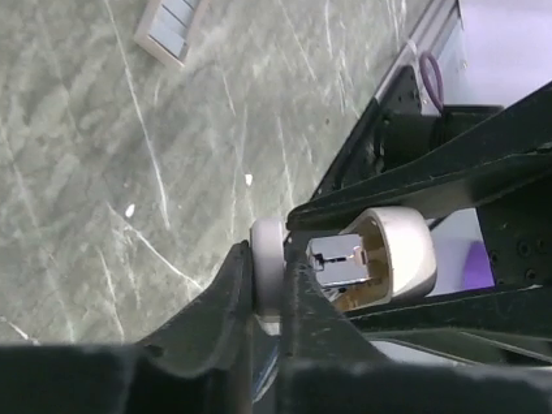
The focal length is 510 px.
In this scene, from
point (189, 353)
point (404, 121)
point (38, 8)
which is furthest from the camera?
point (404, 121)

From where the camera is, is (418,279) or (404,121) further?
(404,121)

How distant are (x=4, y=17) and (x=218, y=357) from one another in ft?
0.724

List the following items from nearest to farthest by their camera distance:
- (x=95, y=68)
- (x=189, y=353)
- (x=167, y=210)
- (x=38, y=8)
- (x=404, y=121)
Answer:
(x=189, y=353), (x=38, y=8), (x=95, y=68), (x=167, y=210), (x=404, y=121)

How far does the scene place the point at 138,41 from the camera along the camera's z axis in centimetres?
28.5

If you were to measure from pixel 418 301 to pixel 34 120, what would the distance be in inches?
7.90

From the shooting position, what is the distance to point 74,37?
25.7 centimetres

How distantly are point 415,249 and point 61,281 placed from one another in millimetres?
200

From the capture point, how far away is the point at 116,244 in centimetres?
29.4

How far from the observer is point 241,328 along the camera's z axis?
0.089 meters

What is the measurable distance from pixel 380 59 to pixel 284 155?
0.629ft

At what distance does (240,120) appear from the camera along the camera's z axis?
0.364 metres

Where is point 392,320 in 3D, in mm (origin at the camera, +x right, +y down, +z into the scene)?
(32, 31, 137)

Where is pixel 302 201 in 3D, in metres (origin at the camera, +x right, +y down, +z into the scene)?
(0.024, -0.005, 0.444)

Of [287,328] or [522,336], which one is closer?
[287,328]

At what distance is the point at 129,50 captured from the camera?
0.284 metres

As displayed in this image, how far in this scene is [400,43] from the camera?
56.3 cm

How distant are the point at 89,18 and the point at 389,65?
365 mm

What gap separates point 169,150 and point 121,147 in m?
0.035

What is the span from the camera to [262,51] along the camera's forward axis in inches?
14.75

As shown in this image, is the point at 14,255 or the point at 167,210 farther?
the point at 167,210

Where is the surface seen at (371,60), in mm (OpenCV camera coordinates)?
(98, -149, 513)

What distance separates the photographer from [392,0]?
53.4cm
